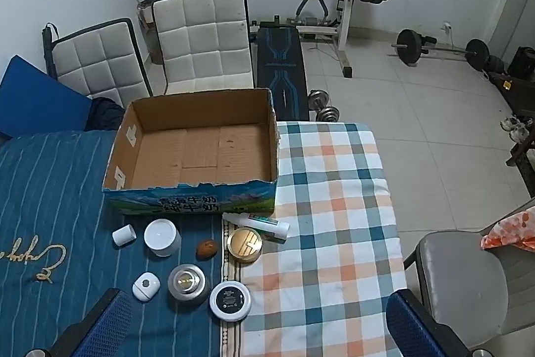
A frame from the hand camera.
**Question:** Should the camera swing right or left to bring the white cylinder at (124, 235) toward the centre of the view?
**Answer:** left

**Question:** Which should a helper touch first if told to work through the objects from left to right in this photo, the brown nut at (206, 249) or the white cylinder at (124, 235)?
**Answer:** the white cylinder

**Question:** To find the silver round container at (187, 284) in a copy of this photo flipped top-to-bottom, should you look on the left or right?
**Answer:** left

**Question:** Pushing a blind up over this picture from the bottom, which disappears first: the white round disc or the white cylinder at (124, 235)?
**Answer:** the white round disc

